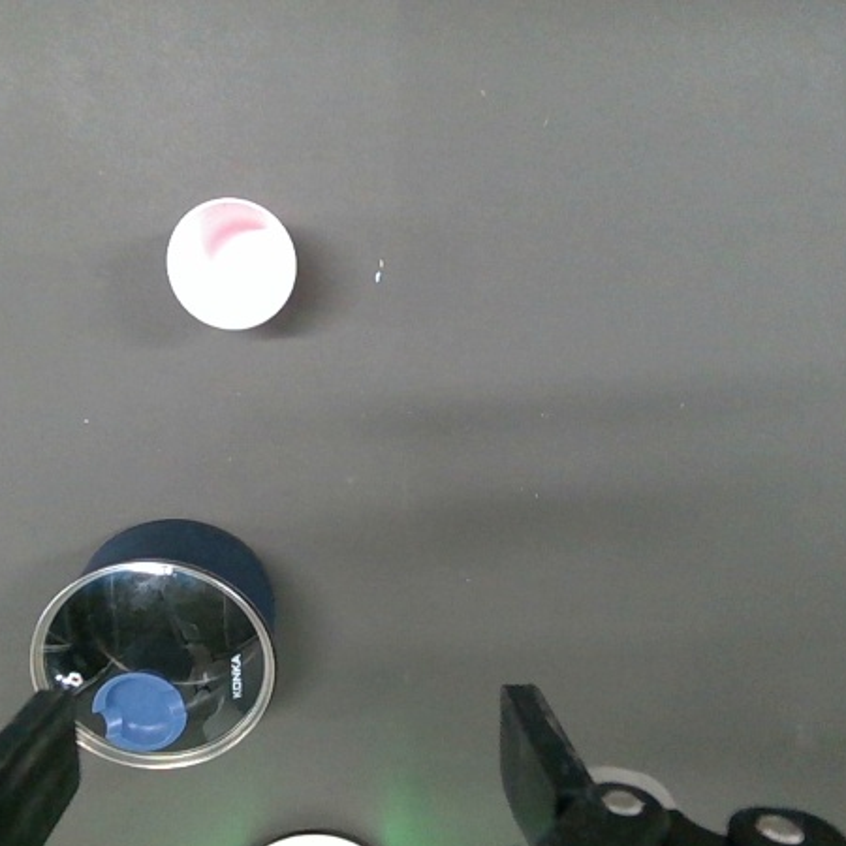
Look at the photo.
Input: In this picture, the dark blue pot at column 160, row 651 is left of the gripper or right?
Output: left
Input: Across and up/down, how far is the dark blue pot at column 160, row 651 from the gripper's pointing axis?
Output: left 0.115 m; down 0.104 m
